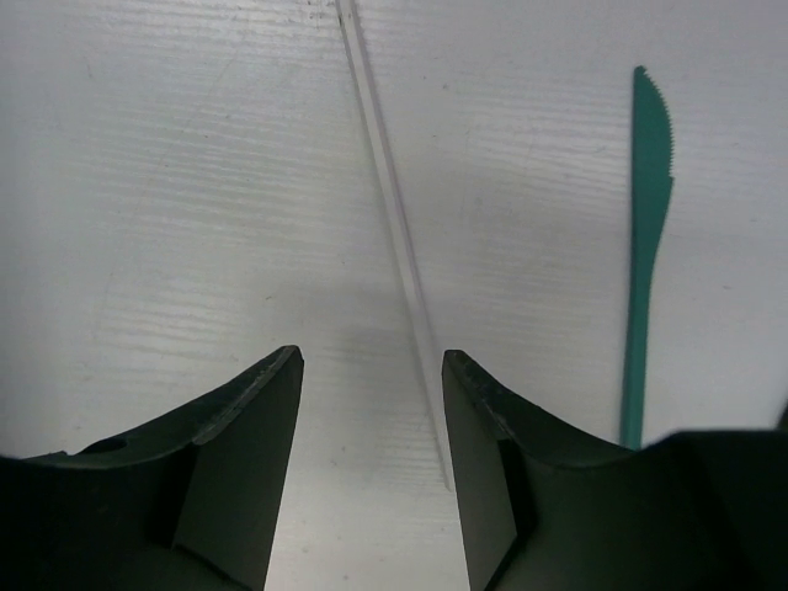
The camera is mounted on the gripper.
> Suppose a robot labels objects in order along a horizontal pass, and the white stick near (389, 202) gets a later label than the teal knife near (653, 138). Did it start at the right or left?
right
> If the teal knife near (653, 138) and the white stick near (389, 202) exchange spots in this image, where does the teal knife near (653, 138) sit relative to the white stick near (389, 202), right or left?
left
